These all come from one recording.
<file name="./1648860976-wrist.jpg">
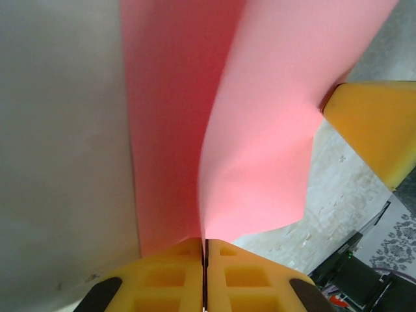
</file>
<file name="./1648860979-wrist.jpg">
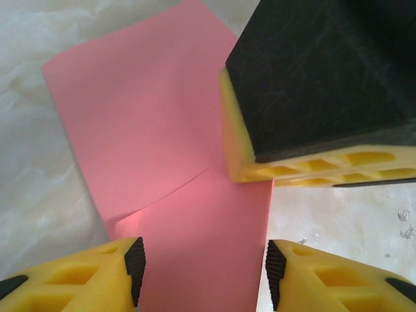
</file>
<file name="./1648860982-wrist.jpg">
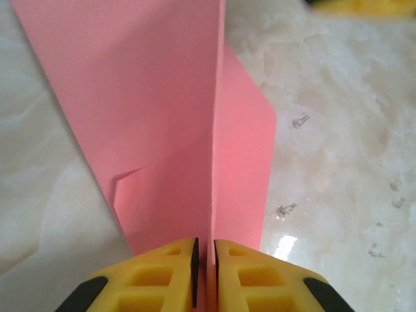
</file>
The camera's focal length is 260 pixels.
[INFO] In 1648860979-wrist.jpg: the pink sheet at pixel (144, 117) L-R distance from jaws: left by 35 mm
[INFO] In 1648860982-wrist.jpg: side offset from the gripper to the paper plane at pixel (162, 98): left by 21 mm
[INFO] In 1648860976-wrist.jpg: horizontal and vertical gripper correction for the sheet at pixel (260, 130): right by 20 mm and up by 39 mm
